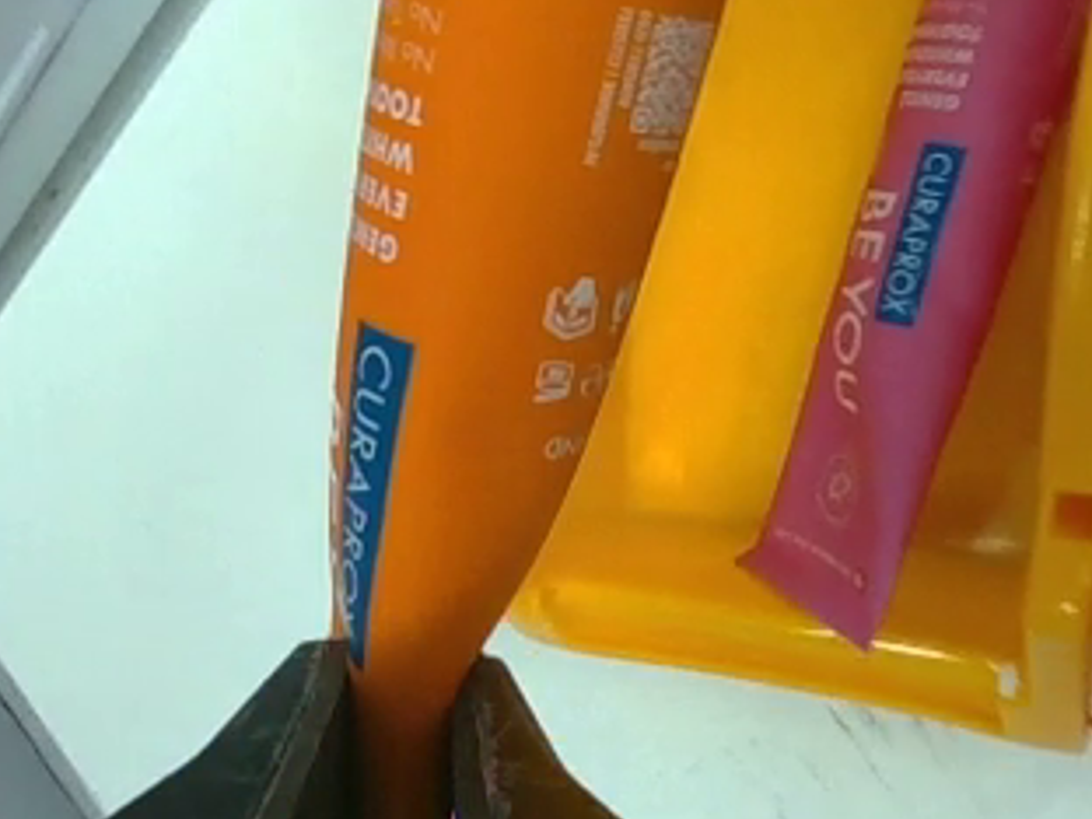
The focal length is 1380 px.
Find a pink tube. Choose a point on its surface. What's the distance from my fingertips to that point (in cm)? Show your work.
Where the fingertips would meet: at (401, 685), depth: about 14.9 cm
Pink tube: at (988, 82), depth: about 23.6 cm
Forward = object depth - fingertip depth = 23.6 - 14.9 = 8.7 cm
Right of the fingertips: about 9.8 cm
Down from the fingertips: about -9.4 cm
Distance = sqrt(forward^2 + right^2 + down^2) = sqrt(8.7^2 + 9.8^2 + (-9.4)^2) = 16.1 cm
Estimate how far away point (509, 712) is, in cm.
12.2
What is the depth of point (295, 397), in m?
0.370
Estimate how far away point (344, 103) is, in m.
0.341
